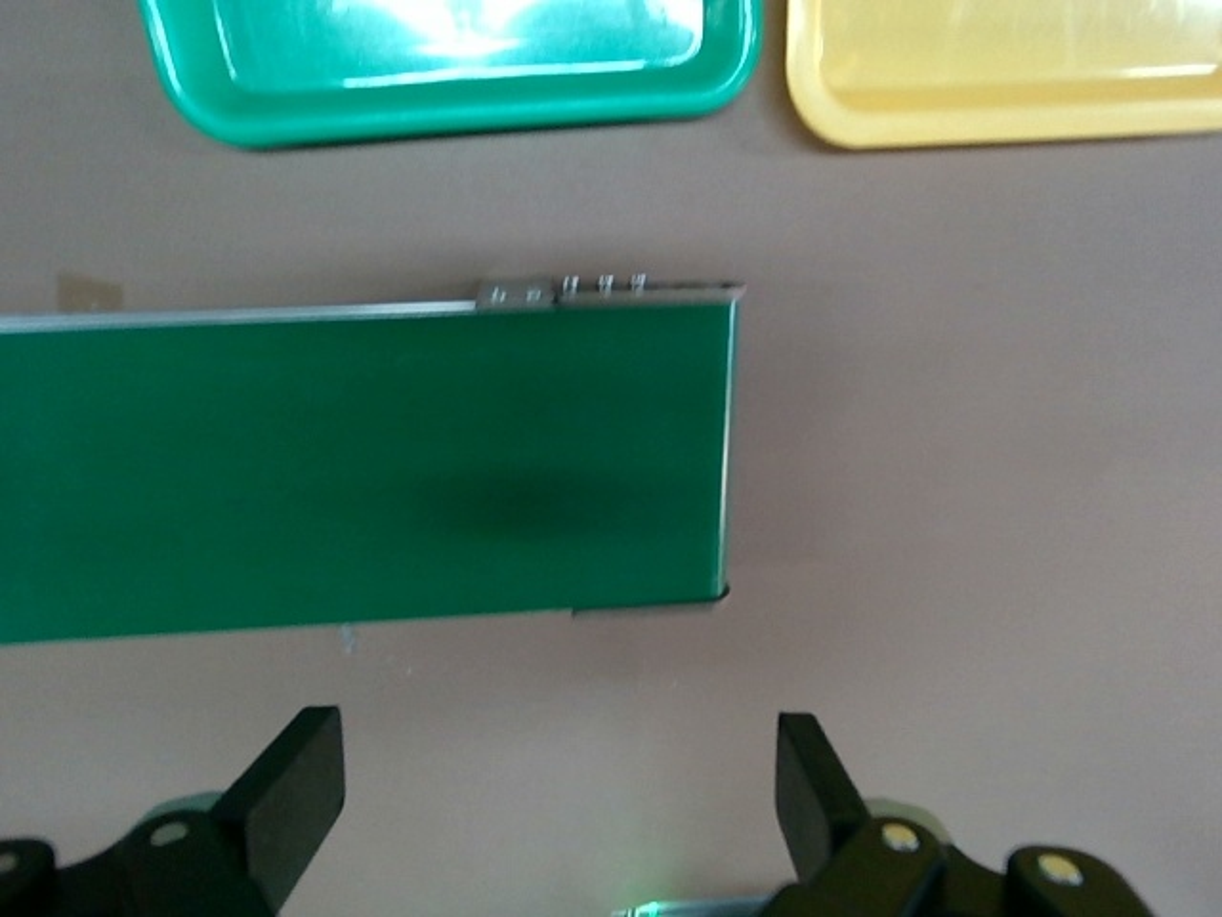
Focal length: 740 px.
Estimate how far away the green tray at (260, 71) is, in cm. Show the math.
Physical size ≈ 24.6 cm
Edges: (159, 73), (749, 73)
Size in pixels = 749 − 159 = 590 px
Depth = focal length × physical size ÷ size in pixels = 740 × 24.6 ÷ 590 = 30.9 cm
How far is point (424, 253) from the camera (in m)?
0.361
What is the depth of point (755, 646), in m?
0.473
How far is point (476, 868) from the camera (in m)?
0.529
